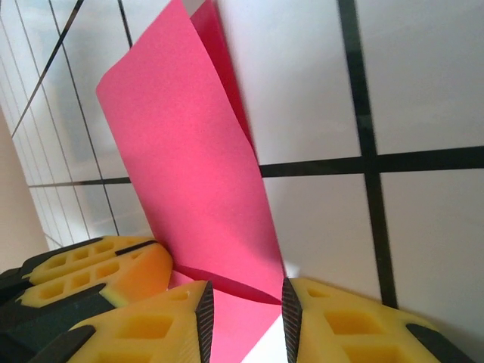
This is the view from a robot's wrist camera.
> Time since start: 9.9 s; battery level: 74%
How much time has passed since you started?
9.9 s have passed since the start.
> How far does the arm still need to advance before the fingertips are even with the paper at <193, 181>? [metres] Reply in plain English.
The paper at <193, 181>: 0.040 m.
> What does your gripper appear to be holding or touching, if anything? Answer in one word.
Paper
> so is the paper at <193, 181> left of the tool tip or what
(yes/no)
yes
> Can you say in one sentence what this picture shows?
Yellow and black gripper fingers are at a folded pinkish-red piece of paper on a white surface with black grid lines.
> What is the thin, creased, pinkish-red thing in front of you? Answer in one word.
Paper
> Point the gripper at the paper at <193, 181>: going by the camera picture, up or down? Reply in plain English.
Up, in the camera frame.
